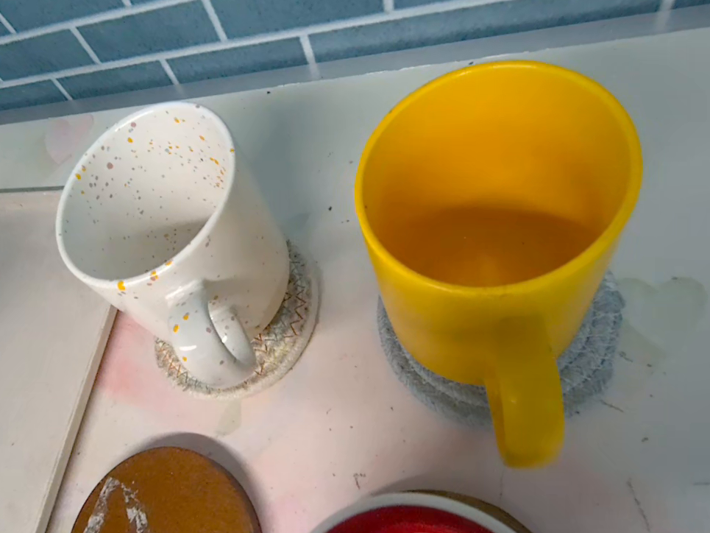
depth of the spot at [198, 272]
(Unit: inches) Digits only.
7.5
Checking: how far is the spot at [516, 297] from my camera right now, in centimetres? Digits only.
15.2
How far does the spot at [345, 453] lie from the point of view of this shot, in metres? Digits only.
0.239
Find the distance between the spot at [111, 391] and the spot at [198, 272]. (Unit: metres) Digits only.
0.139
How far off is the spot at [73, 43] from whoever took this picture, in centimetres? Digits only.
39.8
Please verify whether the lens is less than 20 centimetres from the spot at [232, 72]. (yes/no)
no
